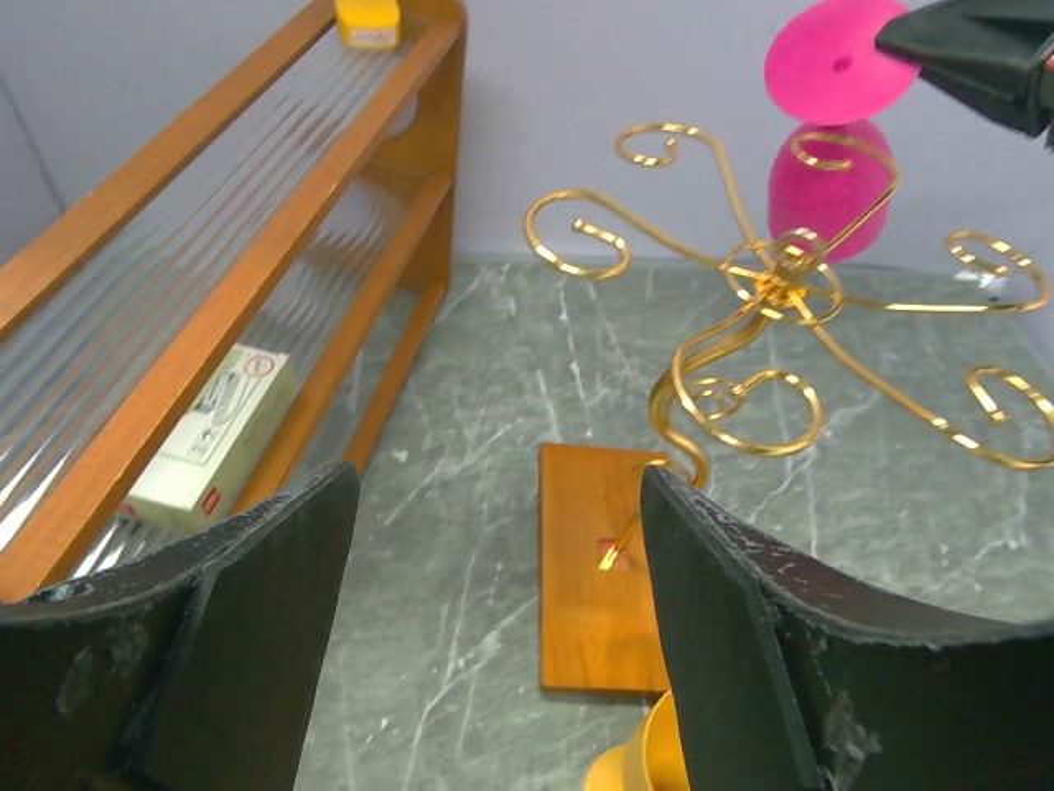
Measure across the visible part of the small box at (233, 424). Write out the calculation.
Real size ~ 11.6 cm
Edge pixels: (163, 525), (282, 354)
Size in the image = sqrt((282 - 163)**2 + (525 - 354)**2) = 208 px
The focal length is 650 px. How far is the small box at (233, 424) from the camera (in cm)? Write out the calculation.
Depth = focal length * real size / size in the image = 650 * 11.6 / 208 = 36.2 cm
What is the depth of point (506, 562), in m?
0.537
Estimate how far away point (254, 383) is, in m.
0.379
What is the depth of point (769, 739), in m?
0.079
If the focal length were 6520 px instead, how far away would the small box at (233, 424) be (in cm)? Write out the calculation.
Depth = focal length * real size / size in the image = 6520 * 11.6 / 208 = 363.6 cm
